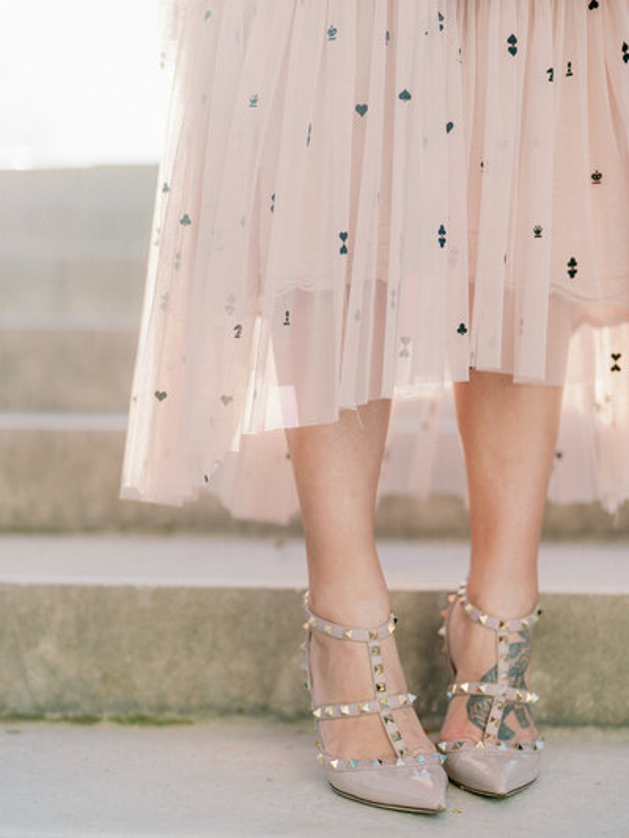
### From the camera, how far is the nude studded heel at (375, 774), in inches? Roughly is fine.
43 inches

